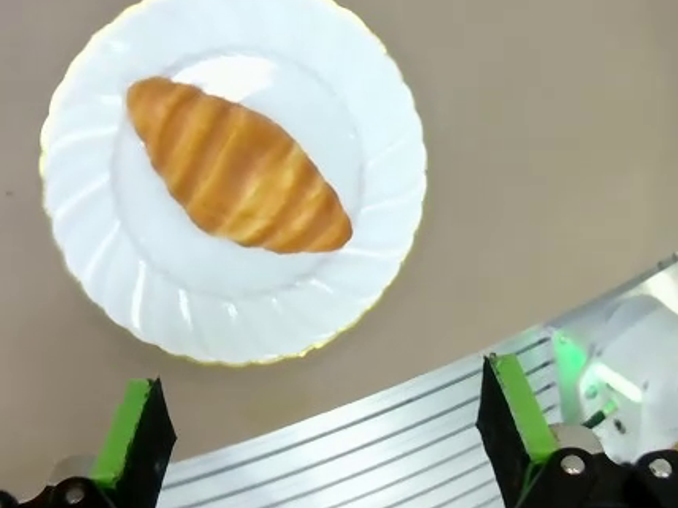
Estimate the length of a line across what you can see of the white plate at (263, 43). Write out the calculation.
Actual span ≈ 22.5 cm
Edge pixels: (41, 170), (425, 170)
Span in pixels = 425 − 41 = 384 px
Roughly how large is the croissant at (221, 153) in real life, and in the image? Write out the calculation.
Actual span ≈ 12.4 cm
Edge pixels: (159, 78), (302, 251)
Span in pixels = √((302 − 159)² + (251 − 78)²) = 224 px
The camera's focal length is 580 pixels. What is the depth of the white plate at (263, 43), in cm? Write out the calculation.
Depth = focal length × actual span ÷ span in pixels = 580 × 22.5 ÷ 384 = 34.0 cm
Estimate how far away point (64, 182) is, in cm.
30.2
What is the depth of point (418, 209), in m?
0.34
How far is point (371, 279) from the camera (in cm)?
34.5
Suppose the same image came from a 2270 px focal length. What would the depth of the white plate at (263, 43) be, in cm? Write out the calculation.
Depth = focal length × actual span ÷ span in pixels = 2270 × 22.5 ÷ 384 = 133.0 cm
